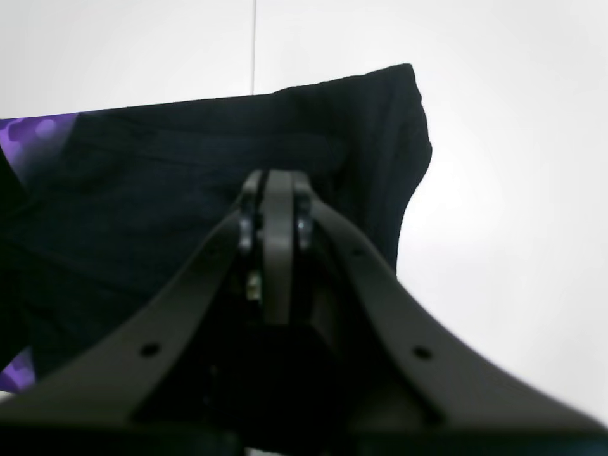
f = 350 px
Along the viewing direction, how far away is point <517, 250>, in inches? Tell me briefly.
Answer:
Looking through the camera, point <517, 250> is about 7 inches away.
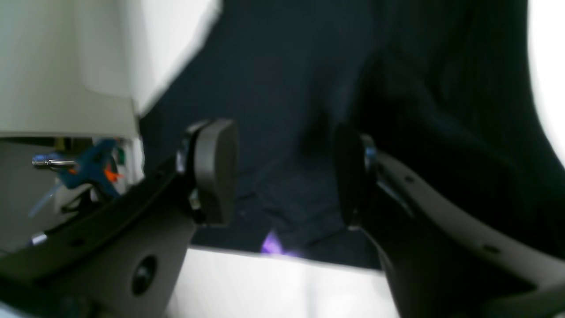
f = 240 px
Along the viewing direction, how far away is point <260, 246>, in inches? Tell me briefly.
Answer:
Looking through the camera, point <260, 246> is about 12 inches away.
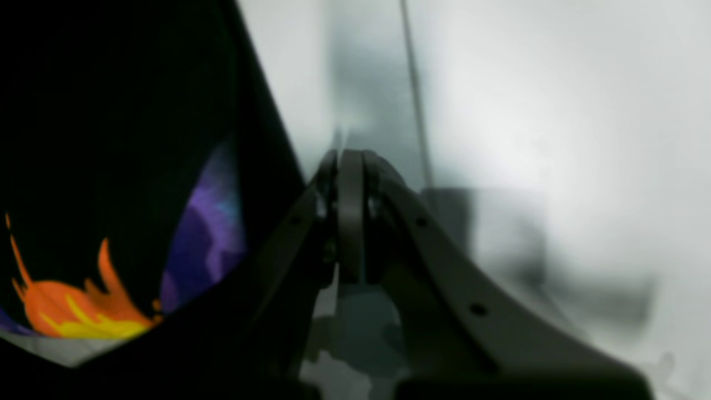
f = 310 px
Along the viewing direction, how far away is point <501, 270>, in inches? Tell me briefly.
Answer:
Looking through the camera, point <501, 270> is about 4 inches away.
